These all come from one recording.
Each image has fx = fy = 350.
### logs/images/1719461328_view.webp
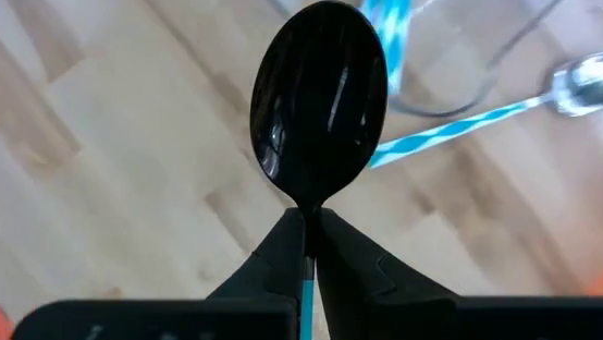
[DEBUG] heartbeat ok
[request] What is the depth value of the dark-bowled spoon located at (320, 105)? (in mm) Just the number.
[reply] 87
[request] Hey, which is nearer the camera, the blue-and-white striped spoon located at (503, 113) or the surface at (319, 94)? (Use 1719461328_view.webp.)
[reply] surface at (319, 94)
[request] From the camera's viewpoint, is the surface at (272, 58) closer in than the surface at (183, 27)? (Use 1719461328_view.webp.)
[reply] Yes.
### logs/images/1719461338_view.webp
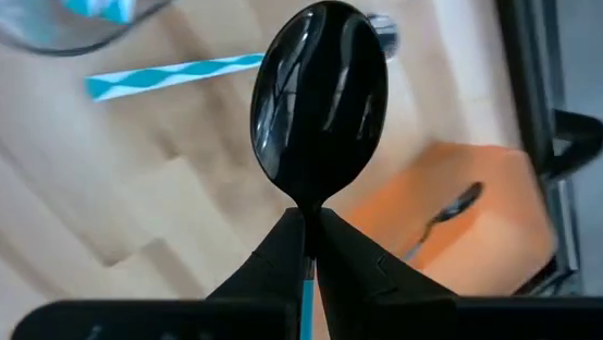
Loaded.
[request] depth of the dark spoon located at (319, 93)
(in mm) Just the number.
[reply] 84
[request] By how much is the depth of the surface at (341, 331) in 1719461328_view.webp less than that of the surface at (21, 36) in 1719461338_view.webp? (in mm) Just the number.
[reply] 108
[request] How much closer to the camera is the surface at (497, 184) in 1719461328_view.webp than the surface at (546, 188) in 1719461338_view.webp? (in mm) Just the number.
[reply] 82
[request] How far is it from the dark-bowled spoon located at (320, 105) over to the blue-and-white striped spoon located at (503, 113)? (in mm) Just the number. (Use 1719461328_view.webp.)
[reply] 220
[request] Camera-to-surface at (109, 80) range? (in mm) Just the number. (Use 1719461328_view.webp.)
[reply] 241
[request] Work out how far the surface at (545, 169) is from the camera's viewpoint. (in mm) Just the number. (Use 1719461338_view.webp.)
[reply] 348
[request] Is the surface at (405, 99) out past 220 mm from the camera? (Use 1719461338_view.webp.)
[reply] Yes.
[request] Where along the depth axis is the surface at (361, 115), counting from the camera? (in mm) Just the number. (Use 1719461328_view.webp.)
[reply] 89
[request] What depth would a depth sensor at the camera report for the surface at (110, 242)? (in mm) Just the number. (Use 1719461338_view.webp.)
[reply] 240
